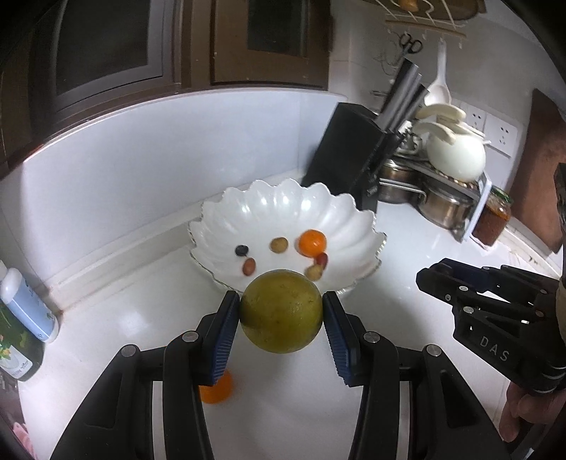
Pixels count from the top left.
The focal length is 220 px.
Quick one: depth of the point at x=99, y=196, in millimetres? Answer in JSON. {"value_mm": 231}
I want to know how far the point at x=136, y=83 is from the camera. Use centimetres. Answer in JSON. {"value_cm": 26.8}
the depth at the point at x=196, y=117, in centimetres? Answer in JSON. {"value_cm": 28.2}
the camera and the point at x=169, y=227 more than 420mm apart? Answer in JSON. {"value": false}
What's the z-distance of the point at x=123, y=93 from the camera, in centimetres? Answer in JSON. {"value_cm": 26.0}
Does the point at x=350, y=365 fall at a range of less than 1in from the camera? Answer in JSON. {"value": false}
